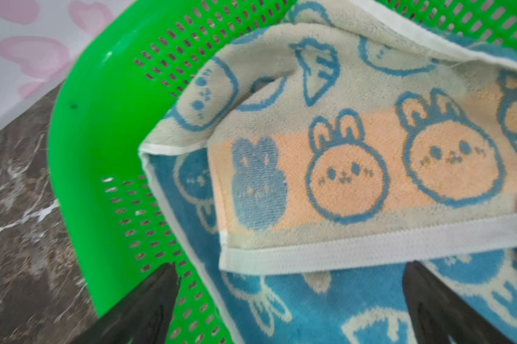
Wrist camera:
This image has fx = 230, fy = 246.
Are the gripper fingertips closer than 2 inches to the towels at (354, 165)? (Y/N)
N.
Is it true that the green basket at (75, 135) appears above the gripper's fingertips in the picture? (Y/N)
Y.
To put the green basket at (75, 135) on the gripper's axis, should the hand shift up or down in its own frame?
up
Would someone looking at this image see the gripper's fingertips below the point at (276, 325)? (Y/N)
N.
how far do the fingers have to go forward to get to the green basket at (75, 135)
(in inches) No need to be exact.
3
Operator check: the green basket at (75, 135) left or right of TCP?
left
